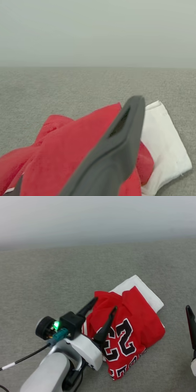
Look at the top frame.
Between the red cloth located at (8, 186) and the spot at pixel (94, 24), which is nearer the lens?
red cloth located at (8, 186)

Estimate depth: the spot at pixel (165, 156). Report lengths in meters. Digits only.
0.265

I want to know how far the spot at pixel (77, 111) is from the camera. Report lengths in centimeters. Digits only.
37.9

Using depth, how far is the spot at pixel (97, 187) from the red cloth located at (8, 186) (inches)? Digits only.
7.1

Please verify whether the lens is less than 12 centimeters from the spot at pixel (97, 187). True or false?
True

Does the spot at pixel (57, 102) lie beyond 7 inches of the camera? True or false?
True

